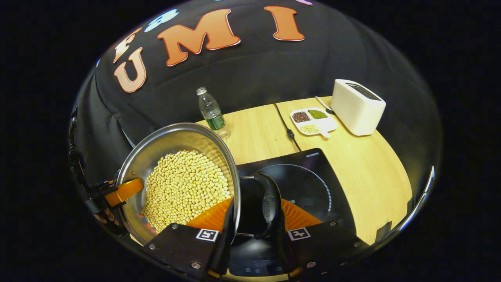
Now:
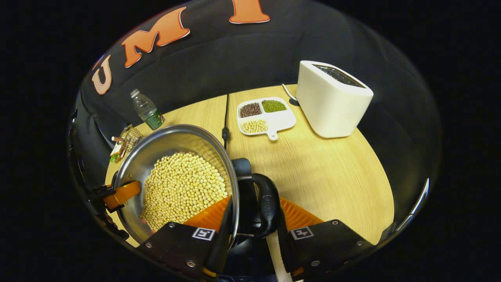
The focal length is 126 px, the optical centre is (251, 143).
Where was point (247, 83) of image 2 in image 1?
[289, 95]
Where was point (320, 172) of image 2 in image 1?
[357, 157]
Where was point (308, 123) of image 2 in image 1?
[344, 126]
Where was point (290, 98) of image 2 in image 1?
[326, 108]
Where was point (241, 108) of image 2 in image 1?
[293, 115]
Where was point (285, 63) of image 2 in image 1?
[318, 79]
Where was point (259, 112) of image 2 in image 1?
[308, 118]
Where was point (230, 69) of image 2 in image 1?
[277, 82]
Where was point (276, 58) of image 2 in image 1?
[311, 76]
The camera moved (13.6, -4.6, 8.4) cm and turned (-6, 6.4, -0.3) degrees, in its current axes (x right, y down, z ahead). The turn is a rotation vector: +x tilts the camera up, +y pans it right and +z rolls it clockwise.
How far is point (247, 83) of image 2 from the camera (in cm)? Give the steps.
Same point in image 1: (289, 95)
Lens distortion: too large to triangulate
Estimated depth ≈ 43.3 cm
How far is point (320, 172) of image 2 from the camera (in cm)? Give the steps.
Same point in image 1: (357, 157)
Lens distortion: too large to triangulate
Estimated depth ≈ 21.2 cm
